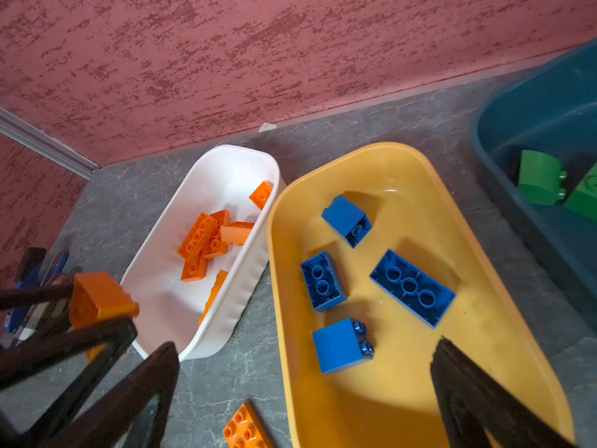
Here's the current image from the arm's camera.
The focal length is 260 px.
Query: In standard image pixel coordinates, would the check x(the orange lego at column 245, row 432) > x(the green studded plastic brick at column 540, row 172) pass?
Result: No
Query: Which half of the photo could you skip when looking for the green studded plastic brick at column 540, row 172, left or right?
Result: Left
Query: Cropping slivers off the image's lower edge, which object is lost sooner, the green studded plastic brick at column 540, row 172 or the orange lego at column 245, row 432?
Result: The orange lego
